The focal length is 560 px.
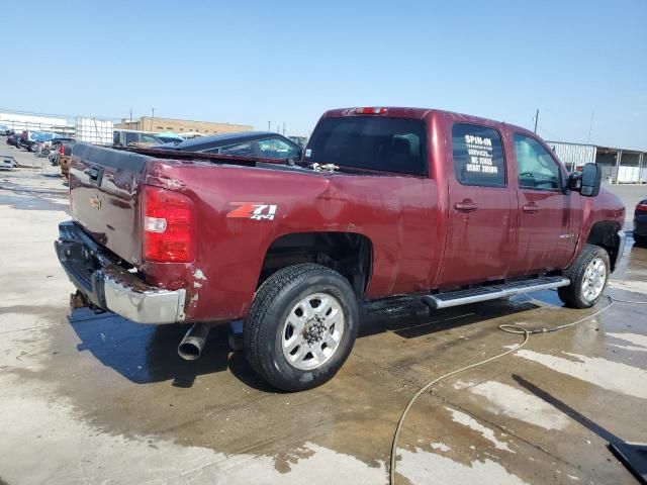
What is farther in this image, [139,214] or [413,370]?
[413,370]

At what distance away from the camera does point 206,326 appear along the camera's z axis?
3.57m

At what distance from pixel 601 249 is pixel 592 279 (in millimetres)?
375

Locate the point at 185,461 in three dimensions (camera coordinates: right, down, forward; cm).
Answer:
(-74, 117, 299)

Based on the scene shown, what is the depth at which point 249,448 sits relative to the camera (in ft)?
10.3

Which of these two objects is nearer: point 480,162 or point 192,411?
point 192,411

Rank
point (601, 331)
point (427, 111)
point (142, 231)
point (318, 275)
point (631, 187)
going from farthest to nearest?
point (631, 187), point (601, 331), point (427, 111), point (318, 275), point (142, 231)

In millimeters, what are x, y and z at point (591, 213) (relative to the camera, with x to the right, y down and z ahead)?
(3003, -322, 6242)

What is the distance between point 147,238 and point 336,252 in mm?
1589

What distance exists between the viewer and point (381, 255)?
4.11 meters

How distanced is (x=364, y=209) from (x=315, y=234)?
0.39m

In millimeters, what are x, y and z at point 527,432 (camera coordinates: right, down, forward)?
(1283, 1200, 3514)

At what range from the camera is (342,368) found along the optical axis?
441cm

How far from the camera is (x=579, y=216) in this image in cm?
606

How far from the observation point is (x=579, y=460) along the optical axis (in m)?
3.22

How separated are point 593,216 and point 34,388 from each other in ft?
18.8

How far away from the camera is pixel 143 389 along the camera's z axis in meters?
3.85

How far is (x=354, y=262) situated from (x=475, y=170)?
4.74 feet

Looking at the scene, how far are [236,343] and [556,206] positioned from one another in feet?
11.9

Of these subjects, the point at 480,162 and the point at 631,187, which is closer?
the point at 480,162

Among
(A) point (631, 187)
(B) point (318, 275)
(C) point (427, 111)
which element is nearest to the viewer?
(B) point (318, 275)

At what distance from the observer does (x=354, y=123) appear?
209 inches

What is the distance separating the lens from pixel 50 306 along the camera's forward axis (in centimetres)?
554
